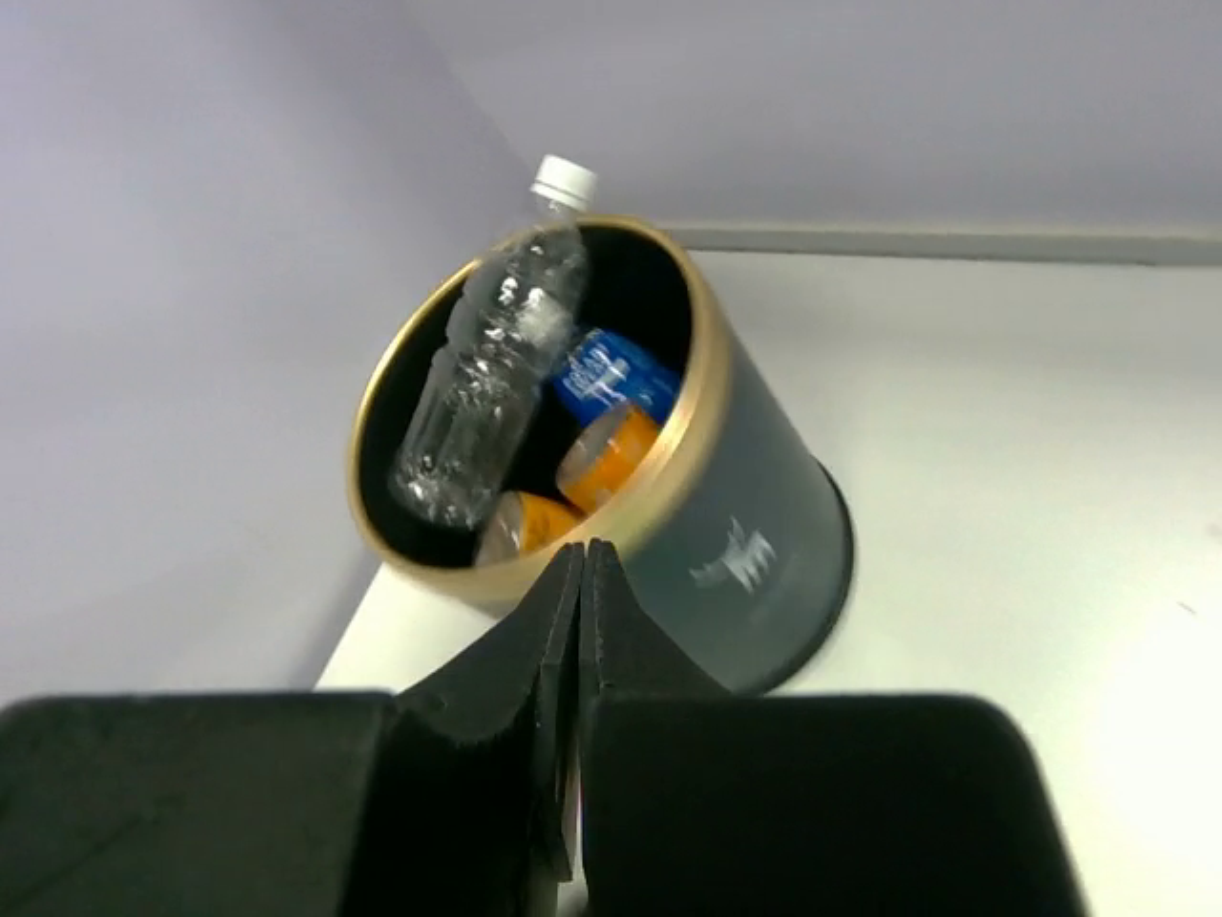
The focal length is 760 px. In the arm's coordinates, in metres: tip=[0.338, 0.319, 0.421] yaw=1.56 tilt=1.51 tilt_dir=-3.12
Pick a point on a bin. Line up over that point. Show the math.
Bin: pixel (728, 526)
Spot straight below the gripper: (934, 847)
Error right in the image ≈ -0.038 m
Error up in the image ≈ 0.128 m
Image right, in the arm's axes = (cos(yaw), sin(yaw)) = (cos(1.56), sin(1.56)) = (0.011, 1.000)
Image up, in the arm's axes = (-sin(yaw), cos(yaw)) = (-1.000, 0.011)
Move = error right × image right + error up × image up = -0.038 × (0.011, 1.000) + 0.128 × (-1.000, 0.011) = (-0.128, -0.037) m
Target = tip + move = (0.338, 0.319) + (-0.128, -0.037) = (0.210, 0.282) m
Distance to move = √((-0.128)² + (-0.037)²) = 0.133 m
Lined up to begin with (within 0.02 m)? 0.133 ≥ 0.02, so no
